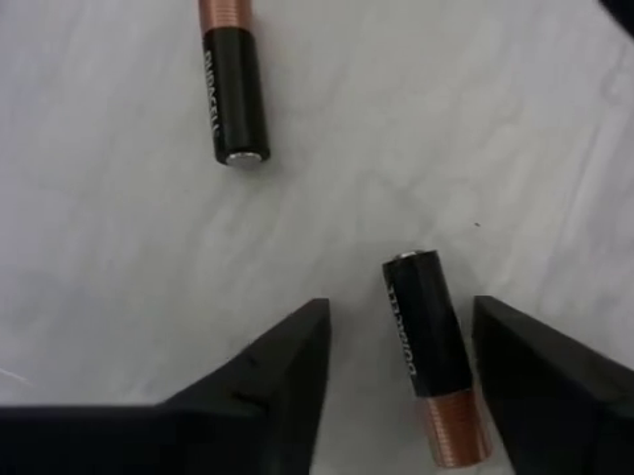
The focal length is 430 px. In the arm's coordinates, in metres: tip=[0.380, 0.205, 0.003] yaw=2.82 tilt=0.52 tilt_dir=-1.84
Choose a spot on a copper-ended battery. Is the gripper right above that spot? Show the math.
Copper-ended battery: pixel (418, 292)
Spot straight below the gripper: (397, 315)
Offset right in the image ≈ 0.004 m
Offset up in the image ≈ 0.004 m
Image right, in the arm's axes = (cos(yaw), sin(yaw)) = (cos(2.82), sin(2.82)) = (-0.949, 0.316)
Image up, in the arm's axes = (-sin(yaw), cos(yaw)) = (-0.316, -0.949)
Move = offset right * image right + offset up * image up = 0.004 * (-0.949, 0.316) + 0.004 * (-0.316, -0.949) = (-0.005, -0.003) m
Goal = tip + move = (0.380, 0.205) + (-0.005, -0.003) = (0.375, 0.202) m
Length of the move = sqrt((-0.005)^2 + (-0.003)^2) = 0.006 m
Lined up (within 0.02 m)? 0.006 < 0.02, so yes
